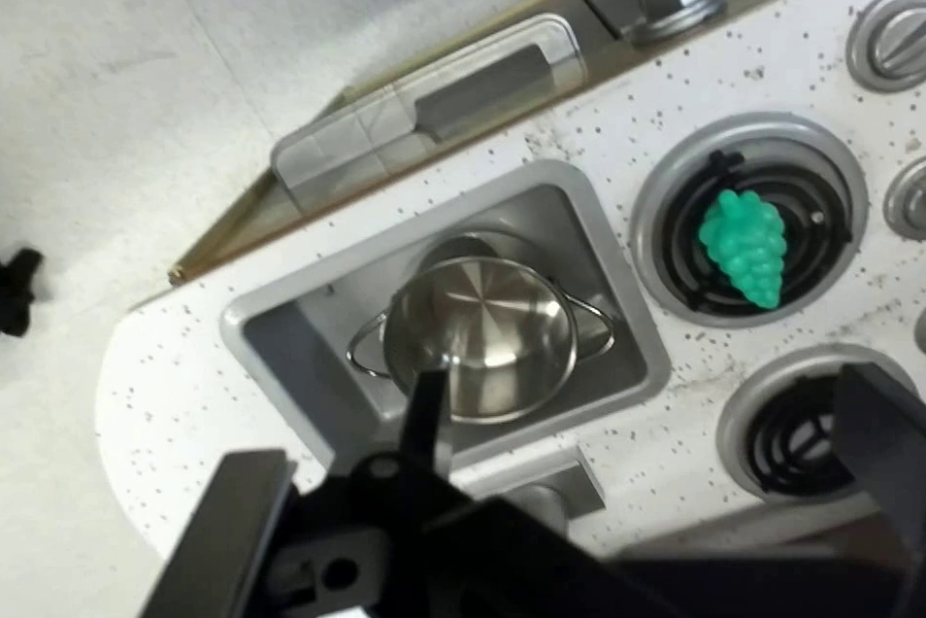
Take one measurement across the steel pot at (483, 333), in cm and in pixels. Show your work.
Real size ≈ 12.9 cm
Opposite edges: (395, 294), (565, 381)
Apparent size = √((565 - 395)² + (381 - 294)²) = 191 px
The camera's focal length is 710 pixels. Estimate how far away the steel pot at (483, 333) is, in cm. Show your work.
Distance = focal length × real size / apparent size = 710 × 12.9 / 191 = 48.0 cm
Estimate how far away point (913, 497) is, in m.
0.131
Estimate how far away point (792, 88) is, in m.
0.382
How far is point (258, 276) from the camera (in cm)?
43.7
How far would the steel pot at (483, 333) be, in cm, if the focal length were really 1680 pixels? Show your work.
Distance = focal length × real size / apparent size = 1680 × 12.9 / 191 = 113.5 cm
